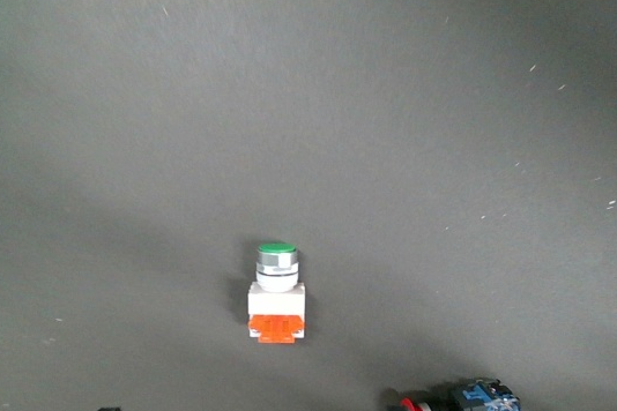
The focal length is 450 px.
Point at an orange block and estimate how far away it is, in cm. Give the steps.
Pixel: (274, 328)
Edge pixels: (252, 329), (302, 329)
Apparent size = 302 - 252 = 50 px
True size ≈ 3.3 cm
Distance = focal length × true size / apparent size = 450 × 3.3 / 50 = 29.7 cm
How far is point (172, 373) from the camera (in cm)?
33.5
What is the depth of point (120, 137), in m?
0.293
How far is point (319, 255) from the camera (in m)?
0.311
